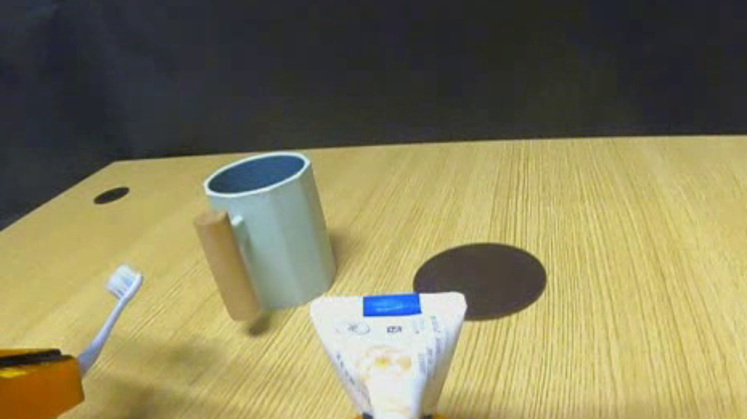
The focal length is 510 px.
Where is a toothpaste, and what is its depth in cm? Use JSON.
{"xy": [389, 355], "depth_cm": 15.1}
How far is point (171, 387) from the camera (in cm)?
28.3
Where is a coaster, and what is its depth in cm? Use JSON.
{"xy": [482, 280], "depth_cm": 34.7}
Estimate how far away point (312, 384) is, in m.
0.275
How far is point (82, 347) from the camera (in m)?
0.328
